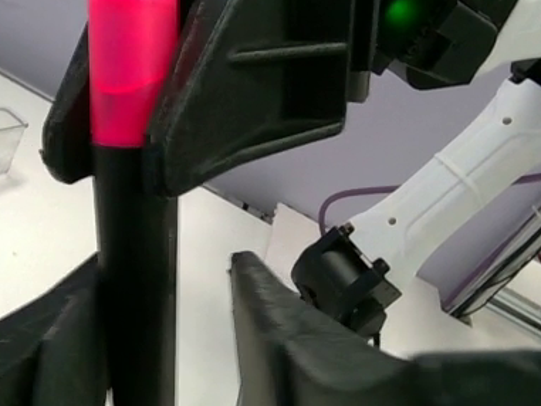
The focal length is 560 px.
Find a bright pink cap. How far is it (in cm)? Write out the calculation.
Pixel: (132, 0)
Edges: (90, 57), (172, 57)
Span in pixels = 172 - 90 = 82 px
True span ≈ 1.7 cm
Depth = focal length × true span / span in pixels = 560 × 1.7 / 82 = 11.6 cm
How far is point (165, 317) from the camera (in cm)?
12.7
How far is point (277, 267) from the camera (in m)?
0.684
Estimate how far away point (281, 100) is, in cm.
15.4
